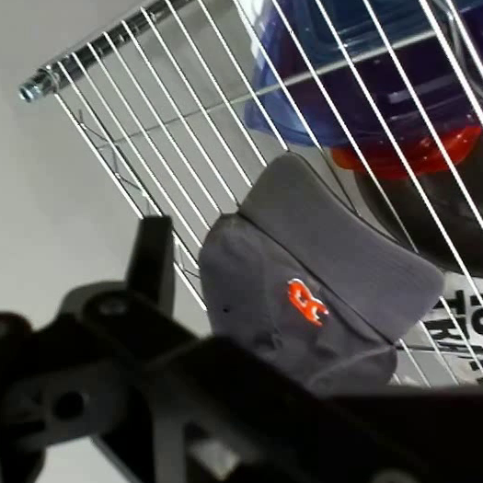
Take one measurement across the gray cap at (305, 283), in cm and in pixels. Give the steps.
Physical size ~ 17.5 cm
Edges: (223, 216), (395, 357)
Size in pixels = sqrt((395 - 223)**2 + (357 - 216)**2) = 222 px
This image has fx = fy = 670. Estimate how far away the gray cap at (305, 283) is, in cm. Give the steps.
Depth = focal length * physical size / size in pixels = 670 * 17.5 / 222 = 52.8 cm
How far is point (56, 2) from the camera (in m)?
0.823
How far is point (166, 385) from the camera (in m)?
0.092
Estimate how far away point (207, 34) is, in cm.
99.4
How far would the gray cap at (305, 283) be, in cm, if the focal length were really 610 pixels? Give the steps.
Depth = focal length * physical size / size in pixels = 610 * 17.5 / 222 = 48.1 cm
